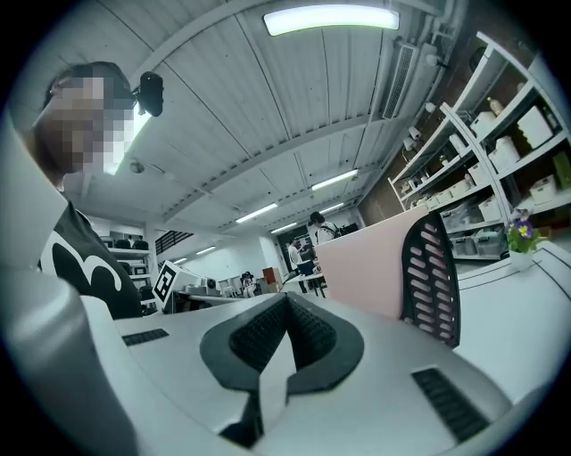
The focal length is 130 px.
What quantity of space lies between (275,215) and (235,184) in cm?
236.6

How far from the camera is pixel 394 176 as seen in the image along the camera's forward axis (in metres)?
3.243

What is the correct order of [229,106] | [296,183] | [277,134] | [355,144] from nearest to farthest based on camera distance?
[229,106] < [277,134] < [355,144] < [296,183]

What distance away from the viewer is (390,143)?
9.223 ft

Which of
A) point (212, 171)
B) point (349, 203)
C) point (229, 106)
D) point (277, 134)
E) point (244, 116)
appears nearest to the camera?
point (229, 106)

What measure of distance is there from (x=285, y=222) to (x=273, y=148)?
333.6cm

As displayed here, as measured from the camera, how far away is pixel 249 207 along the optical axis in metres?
4.166

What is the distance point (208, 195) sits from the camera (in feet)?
8.319

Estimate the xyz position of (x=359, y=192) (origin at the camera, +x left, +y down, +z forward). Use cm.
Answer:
(-289.8, -132.5, 483.0)

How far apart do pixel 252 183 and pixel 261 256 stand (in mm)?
3136

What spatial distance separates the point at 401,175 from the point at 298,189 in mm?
2748

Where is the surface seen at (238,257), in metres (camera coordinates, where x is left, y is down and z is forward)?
(1.971, 1.305, 5.313)

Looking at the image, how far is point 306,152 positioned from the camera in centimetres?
256.6

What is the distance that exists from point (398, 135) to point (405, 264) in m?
4.204

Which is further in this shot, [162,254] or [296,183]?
[162,254]

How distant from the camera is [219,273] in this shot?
17.263ft

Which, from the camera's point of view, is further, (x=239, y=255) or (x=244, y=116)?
(x=239, y=255)

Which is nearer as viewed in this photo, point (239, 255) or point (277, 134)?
point (277, 134)

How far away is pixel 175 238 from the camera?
5.015 meters

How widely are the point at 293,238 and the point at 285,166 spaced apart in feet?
9.977

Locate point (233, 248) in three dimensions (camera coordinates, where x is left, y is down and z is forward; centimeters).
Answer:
(223.4, 91.6, 541.3)

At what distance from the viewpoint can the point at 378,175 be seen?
151.81 inches

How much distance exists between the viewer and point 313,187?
3232 mm
